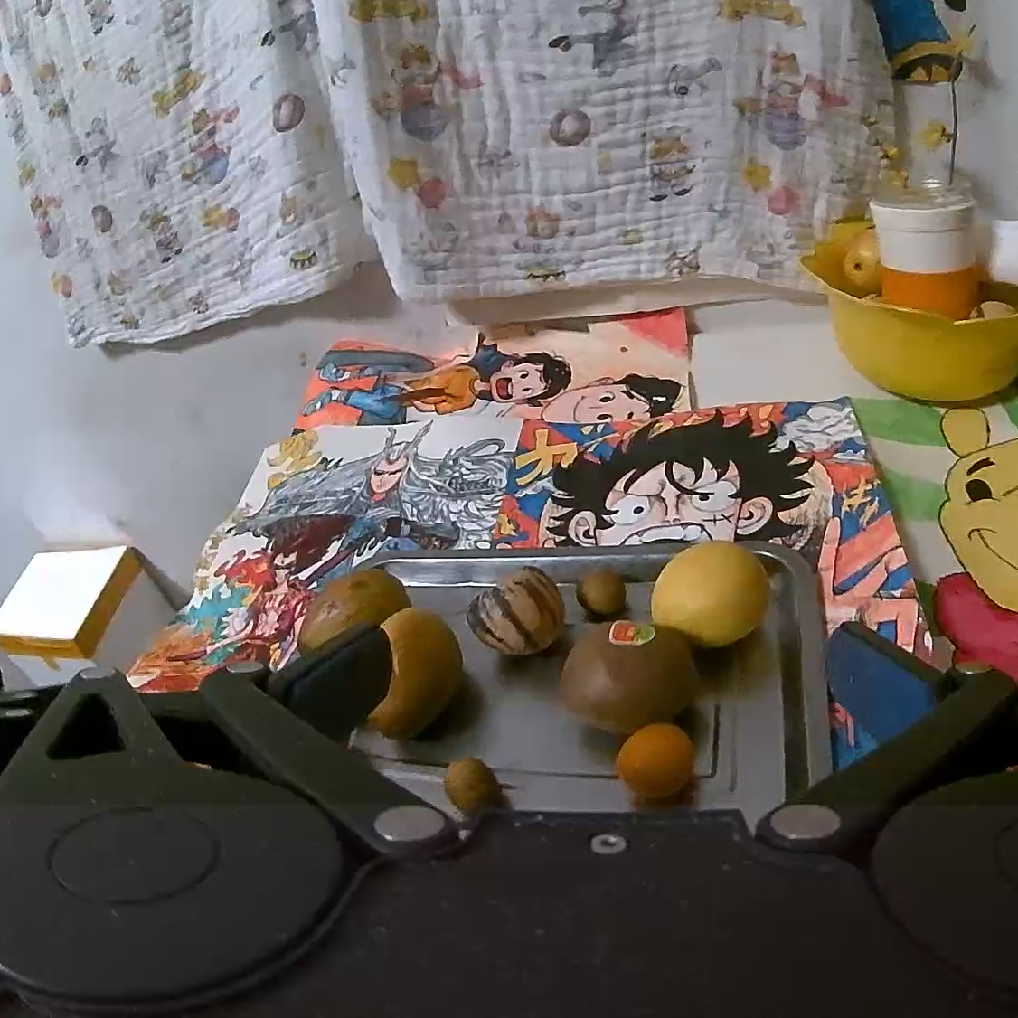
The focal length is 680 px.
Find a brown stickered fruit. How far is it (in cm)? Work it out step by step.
Location: (627, 676)
Edge pixels: (561, 687), (696, 668)
Size in the image = √((696 − 561)² + (687 − 668)²) = 136 px
Real size ≈ 6.6 cm
Depth = focal length × real size / size in the image = 680 × 6.6 / 136 = 33.0 cm
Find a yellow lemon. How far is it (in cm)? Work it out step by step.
Location: (711, 593)
Edge pixels: (664, 568), (763, 618)
Size in the image = √((763 − 664)² + (618 − 568)²) = 111 px
Real size ≈ 5.9 cm
Depth = focal length × real size / size in the image = 680 × 5.9 / 111 = 36.1 cm
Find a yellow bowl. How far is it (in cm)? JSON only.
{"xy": [931, 358], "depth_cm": 44.5}
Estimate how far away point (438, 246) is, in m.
0.560
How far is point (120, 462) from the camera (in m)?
0.852
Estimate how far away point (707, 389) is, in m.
0.573
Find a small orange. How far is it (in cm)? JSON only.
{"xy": [655, 757], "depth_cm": 28.0}
